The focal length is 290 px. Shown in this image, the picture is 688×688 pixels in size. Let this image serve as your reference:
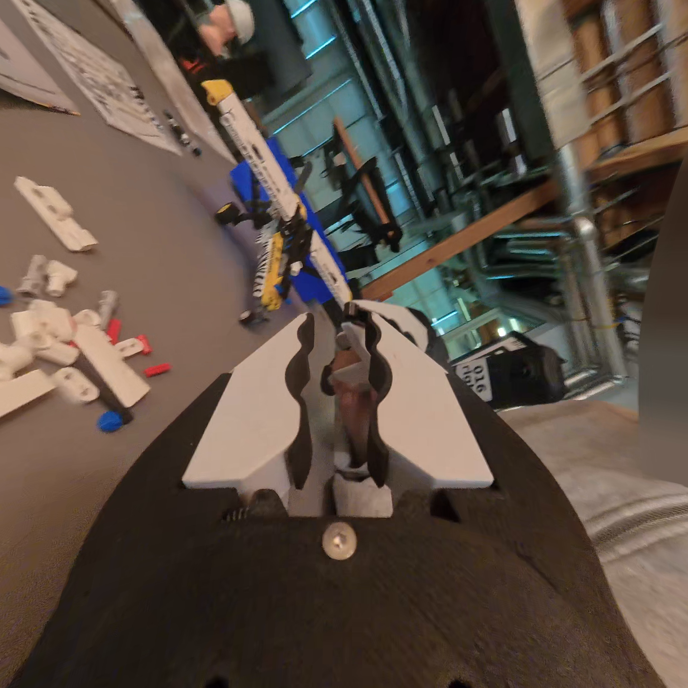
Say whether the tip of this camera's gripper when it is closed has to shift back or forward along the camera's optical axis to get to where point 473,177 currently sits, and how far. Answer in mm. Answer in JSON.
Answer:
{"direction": "forward", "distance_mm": 3732}

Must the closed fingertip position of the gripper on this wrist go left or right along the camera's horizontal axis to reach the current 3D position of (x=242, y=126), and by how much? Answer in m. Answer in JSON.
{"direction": "left", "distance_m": 0.096}

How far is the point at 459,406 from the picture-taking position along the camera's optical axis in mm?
82

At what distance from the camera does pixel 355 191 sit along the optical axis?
5.695ft

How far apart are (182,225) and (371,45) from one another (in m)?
6.148

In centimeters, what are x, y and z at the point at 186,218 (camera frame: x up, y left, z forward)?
(12.4, 15.5, 28.5)

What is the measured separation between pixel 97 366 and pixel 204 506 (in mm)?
97

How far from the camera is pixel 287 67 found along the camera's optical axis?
4827mm

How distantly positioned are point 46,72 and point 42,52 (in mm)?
29

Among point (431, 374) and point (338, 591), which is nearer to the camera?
point (338, 591)

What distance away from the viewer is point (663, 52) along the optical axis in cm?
200.5

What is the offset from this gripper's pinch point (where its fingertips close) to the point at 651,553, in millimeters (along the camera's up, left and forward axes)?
(-147, -194, 29)

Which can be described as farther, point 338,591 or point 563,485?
point 563,485

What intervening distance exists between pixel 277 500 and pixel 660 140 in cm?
352.7

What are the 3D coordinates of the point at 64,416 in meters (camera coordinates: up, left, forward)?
(-0.026, 0.101, 0.105)

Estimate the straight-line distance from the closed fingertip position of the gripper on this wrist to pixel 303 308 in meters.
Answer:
0.422

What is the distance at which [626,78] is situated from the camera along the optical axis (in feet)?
7.488

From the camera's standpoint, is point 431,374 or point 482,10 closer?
point 431,374

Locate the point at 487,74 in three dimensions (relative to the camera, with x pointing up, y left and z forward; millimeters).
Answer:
(2985, -1587, 3200)

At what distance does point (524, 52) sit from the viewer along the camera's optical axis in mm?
2043

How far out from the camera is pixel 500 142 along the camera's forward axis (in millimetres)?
3492

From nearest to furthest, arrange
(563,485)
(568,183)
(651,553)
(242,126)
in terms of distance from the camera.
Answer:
(651,553) → (563,485) → (242,126) → (568,183)

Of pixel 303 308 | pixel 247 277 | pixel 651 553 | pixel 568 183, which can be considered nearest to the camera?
pixel 651 553

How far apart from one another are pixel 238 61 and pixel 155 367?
96.47 inches

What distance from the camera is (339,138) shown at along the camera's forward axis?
5.508 ft

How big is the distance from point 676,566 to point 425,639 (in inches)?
9.66

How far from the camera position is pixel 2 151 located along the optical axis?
13.6 cm
